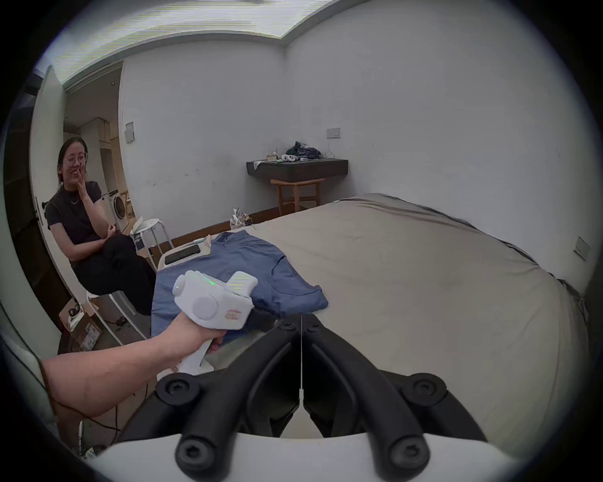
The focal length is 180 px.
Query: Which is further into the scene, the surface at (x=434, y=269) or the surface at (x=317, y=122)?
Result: The surface at (x=317, y=122).
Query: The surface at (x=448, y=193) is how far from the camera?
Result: 0.85 m.
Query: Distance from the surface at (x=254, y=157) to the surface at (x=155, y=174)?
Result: 1.10 m.
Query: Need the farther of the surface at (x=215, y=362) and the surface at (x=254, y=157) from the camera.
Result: The surface at (x=254, y=157).
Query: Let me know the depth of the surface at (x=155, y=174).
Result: 1.32 m.
